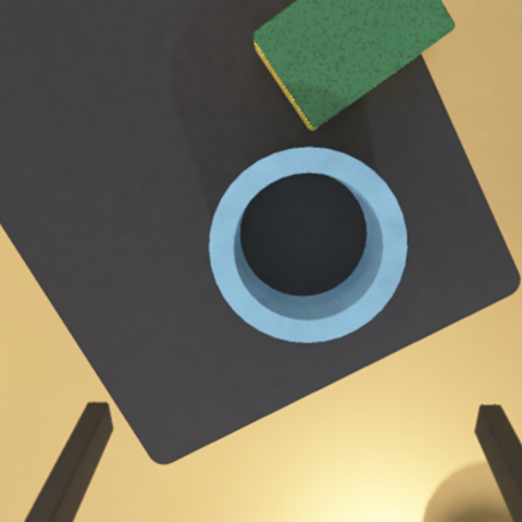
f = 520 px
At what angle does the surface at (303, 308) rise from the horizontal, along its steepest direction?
90°
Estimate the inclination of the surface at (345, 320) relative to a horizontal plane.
0°
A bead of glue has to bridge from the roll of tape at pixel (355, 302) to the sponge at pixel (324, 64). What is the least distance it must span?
1.1 centimetres
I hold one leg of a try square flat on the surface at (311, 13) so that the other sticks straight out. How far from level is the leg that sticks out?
90°
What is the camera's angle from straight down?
11°
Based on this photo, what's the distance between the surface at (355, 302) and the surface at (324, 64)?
12.2 centimetres
